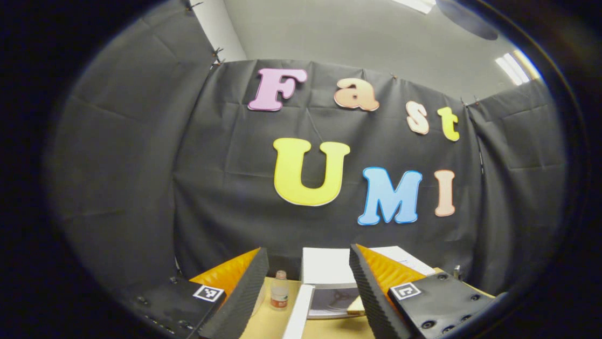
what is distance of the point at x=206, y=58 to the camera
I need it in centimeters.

74.7 centimeters

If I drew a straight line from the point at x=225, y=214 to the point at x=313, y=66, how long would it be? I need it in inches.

41.6 inches

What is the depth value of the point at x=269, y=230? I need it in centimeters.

69.8 centimeters

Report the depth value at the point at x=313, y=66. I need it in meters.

0.890 meters

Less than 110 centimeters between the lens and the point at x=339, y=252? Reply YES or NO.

YES

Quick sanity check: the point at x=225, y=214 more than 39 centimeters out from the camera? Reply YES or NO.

YES

